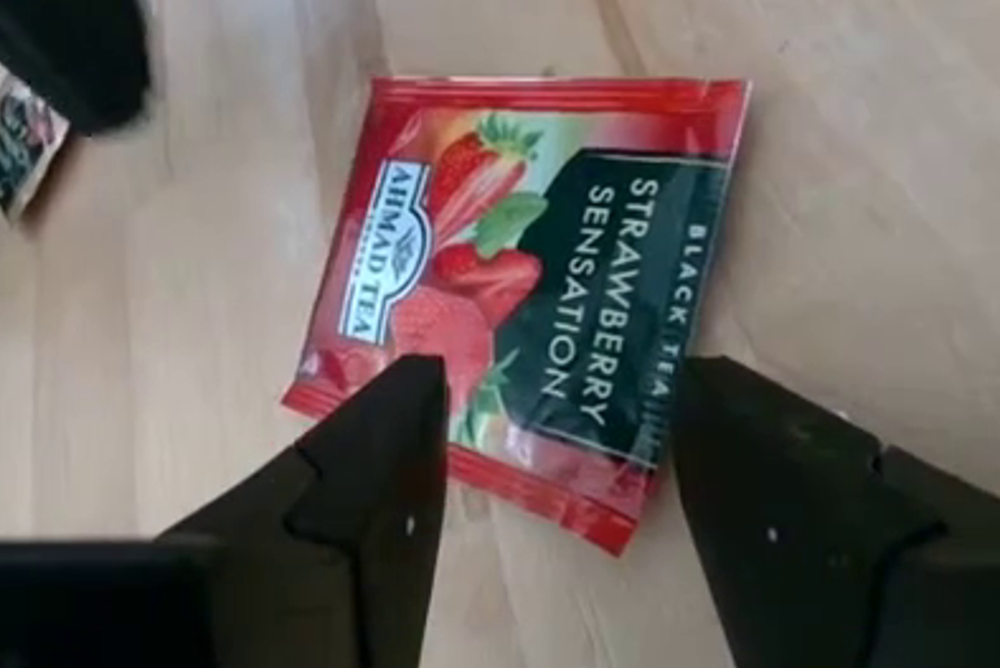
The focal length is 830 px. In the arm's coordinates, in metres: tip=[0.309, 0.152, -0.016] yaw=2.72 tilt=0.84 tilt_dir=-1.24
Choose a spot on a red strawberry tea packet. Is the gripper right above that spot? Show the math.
Red strawberry tea packet: at (536, 186)
Where the gripper would land: (580, 375)
Offset right in the picture: about -0.007 m
Offset up in the picture: about 0.028 m
Picture right, in the arm's axes = (cos(yaw), sin(yaw)) = (cos(2.72), sin(2.72)) = (-0.912, 0.409)
Picture up, in the arm's axes = (-sin(yaw), cos(yaw)) = (-0.409, -0.912)
Move = offset right * picture right + offset up * picture up = -0.007 * (-0.912, 0.409) + 0.028 * (-0.409, -0.912) = (-0.005, -0.028) m
Goal = tip + move = (0.309, 0.152) + (-0.005, -0.028) = (0.304, 0.124) m
Distance to move = sqrt((-0.005)^2 + (-0.028)^2) = 0.028 m
Lined up (within 0.02 m)? 0.028 >= 0.02, so no
